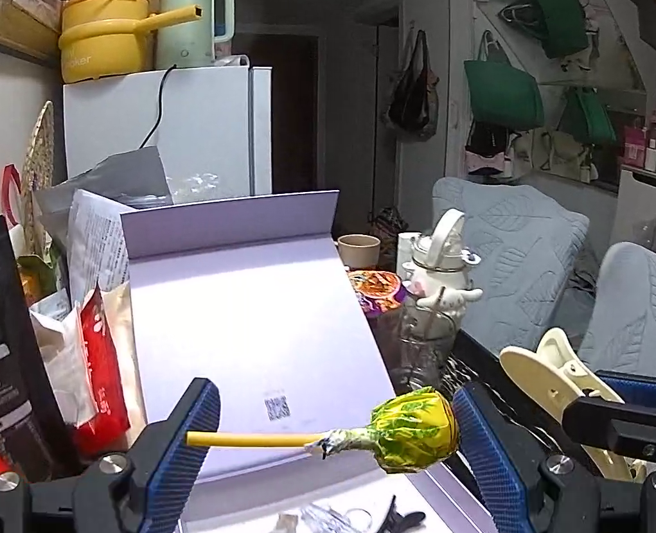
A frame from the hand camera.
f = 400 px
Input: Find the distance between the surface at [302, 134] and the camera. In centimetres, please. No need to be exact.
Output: Approx. 374 centimetres
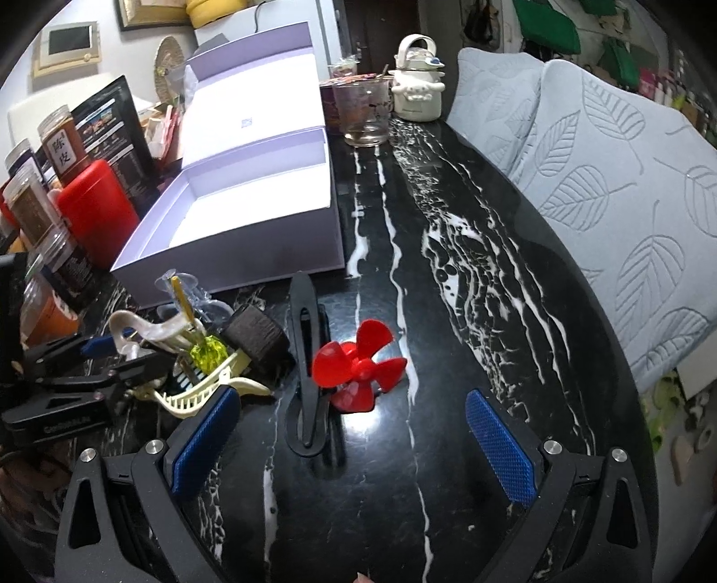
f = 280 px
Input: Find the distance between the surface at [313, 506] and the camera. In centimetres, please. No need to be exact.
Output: Approx. 12 centimetres
